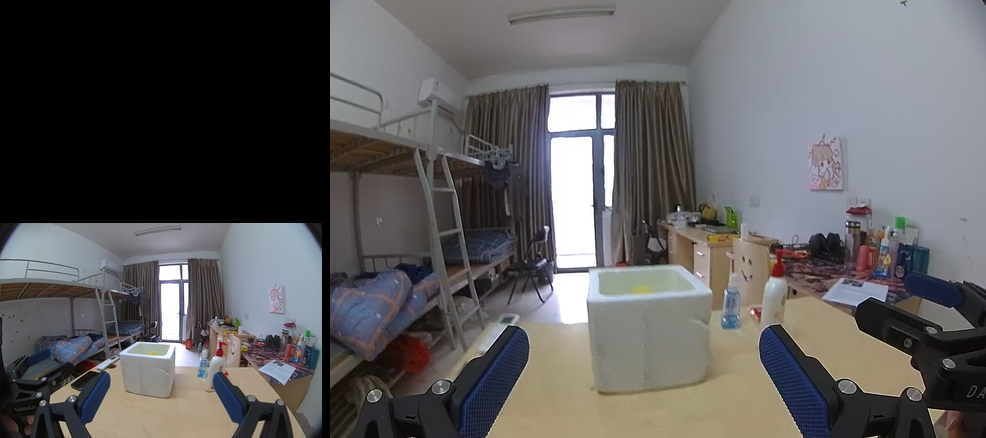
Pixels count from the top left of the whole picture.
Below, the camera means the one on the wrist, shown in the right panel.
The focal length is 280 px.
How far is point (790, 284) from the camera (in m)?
0.950
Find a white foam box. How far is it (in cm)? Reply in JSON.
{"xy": [648, 328], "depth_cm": 37.7}
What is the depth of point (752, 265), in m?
1.164
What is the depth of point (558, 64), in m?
3.303
